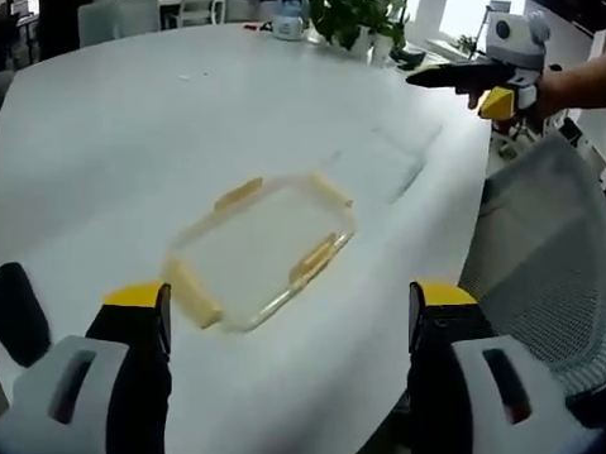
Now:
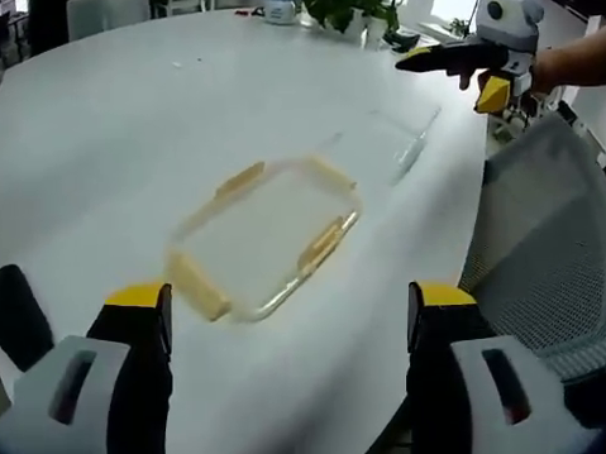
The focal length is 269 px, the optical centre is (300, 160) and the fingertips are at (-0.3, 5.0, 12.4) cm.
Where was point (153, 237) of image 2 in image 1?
[153, 244]
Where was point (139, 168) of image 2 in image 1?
[143, 177]
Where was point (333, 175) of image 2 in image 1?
[330, 192]
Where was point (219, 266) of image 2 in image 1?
[214, 276]
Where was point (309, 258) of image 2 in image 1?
[300, 273]
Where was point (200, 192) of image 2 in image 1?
[201, 204]
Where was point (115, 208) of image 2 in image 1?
[118, 213]
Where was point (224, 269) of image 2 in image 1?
[219, 280]
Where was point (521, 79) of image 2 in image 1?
[526, 91]
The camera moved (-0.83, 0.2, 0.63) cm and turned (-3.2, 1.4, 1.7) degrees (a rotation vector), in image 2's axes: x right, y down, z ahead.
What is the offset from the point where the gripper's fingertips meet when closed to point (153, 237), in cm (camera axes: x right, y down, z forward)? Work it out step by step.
Same point in image 1: (153, 244)
Lens distortion: too large to triangulate
Estimated depth ≈ 20.5 cm
Right of the camera ≈ -12.9 cm
Down from the camera ≈ 6.7 cm
Offset = (right, down, depth) − fingertips = (-12.9, 6.7, 20.5) − (-0.3, 5.0, 12.4) = (-12.6, 1.7, 8.1) cm
Between the fingers? no
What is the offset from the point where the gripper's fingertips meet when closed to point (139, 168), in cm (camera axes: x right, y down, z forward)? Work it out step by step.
Same point in image 1: (143, 177)
Lens distortion: too large to triangulate
Estimated depth ≈ 26.4 cm
Right of the camera ≈ -18.1 cm
Down from the camera ≈ 0.9 cm
Offset = (right, down, depth) − fingertips = (-18.1, 0.9, 26.4) − (-0.3, 5.0, 12.4) = (-17.8, -4.1, 14.0) cm
Between the fingers? no
